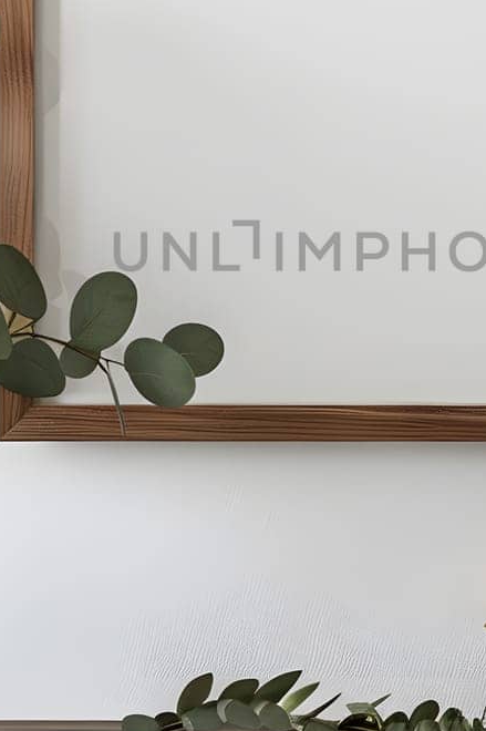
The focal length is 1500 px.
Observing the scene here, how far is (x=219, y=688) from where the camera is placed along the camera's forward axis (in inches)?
61.0

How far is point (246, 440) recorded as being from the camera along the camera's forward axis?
4.99ft

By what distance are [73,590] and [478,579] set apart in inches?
16.3

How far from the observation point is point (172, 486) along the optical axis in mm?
1559

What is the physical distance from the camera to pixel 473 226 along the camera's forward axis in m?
1.51

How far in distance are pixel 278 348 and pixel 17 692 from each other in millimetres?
438

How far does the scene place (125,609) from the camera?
157cm

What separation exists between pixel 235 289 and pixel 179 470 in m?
0.19

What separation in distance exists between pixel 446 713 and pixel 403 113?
59 cm

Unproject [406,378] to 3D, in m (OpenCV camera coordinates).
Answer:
(0.17, 0.01, 1.51)

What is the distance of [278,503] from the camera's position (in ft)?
5.08

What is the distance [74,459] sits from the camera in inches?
61.6

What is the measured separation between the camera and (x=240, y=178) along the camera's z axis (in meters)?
1.53

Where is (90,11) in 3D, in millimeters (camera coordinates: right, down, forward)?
(-158, -365, 1540)

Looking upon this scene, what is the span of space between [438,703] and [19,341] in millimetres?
549

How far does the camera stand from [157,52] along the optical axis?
1533 mm

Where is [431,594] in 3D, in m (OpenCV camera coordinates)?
(0.19, 0.23, 1.54)

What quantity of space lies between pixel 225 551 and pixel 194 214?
1.13 feet
